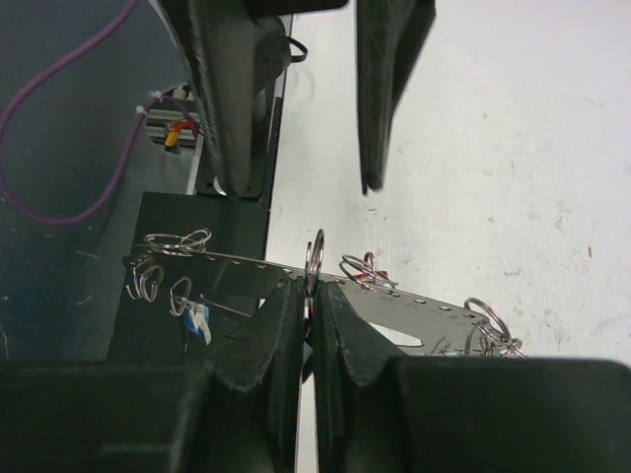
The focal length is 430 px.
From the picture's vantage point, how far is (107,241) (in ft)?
1.416

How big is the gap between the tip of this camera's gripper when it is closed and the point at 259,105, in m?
0.348

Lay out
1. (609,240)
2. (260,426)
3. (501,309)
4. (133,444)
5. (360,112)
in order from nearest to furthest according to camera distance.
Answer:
(133,444) → (260,426) → (360,112) → (501,309) → (609,240)

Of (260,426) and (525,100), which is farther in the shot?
(525,100)

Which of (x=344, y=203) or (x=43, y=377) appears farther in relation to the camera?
(x=344, y=203)

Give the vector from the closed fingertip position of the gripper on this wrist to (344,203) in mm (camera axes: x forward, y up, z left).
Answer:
(313, 54, -34)

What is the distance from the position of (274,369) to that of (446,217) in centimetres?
41.3

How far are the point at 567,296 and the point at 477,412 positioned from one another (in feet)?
1.577

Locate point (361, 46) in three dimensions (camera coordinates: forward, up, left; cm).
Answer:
(11.0, 4.9, -1.2)

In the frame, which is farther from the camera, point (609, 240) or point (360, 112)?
point (609, 240)

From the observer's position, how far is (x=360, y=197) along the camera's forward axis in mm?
465

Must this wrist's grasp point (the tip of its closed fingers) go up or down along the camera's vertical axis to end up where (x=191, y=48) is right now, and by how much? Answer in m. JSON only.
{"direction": "up", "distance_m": 0.069}

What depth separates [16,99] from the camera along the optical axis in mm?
485

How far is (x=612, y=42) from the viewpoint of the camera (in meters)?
0.570

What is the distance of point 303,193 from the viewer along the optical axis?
1.521 ft

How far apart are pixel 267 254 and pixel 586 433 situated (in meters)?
0.412

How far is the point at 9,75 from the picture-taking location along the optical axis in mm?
496

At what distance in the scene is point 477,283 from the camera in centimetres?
43.9

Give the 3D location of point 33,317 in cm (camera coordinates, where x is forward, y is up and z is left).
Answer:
(40.2, -7.7, 26.7)

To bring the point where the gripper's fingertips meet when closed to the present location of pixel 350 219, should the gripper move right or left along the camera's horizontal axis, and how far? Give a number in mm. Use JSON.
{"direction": "right", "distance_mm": 40}

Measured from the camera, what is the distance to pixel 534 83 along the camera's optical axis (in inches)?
21.15

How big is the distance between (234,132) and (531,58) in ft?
1.840

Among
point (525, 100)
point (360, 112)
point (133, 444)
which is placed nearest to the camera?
point (133, 444)

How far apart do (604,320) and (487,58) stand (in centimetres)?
34.4

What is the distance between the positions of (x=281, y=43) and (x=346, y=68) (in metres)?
0.171

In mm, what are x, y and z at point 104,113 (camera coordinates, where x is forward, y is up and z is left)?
(485, 140, 241)

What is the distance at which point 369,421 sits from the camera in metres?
0.052
